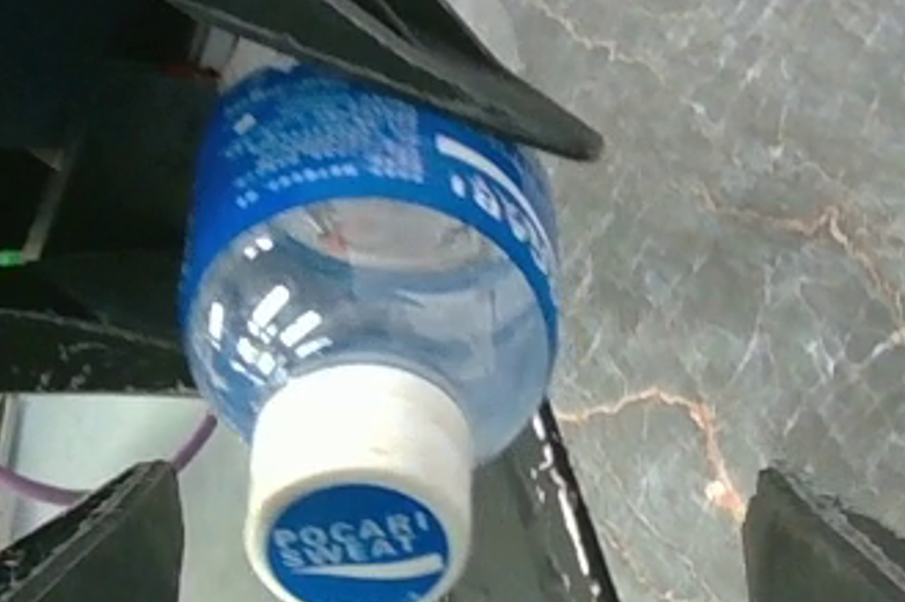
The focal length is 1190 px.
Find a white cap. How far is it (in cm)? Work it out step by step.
Pixel: (364, 438)
Endpoints: (251, 487), (468, 496)
Apparent size = √((468 - 251)² + (496 - 487)²) = 217 px
Physical size ≈ 2.7 cm
Distance = focal length × physical size / apparent size = 1190 × 2.7 / 217 = 14.8 cm
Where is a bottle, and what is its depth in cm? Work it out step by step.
Pixel: (372, 218)
Endpoints: (186, 326), (549, 368)
Apparent size = √((549 - 186)² + (368 - 326)²) = 365 px
Physical size ≈ 5.8 cm
Distance = focal length × physical size / apparent size = 1190 × 5.8 / 365 = 18.9 cm
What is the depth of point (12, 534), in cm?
74.8
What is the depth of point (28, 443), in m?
0.792
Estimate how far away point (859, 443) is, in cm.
29.8
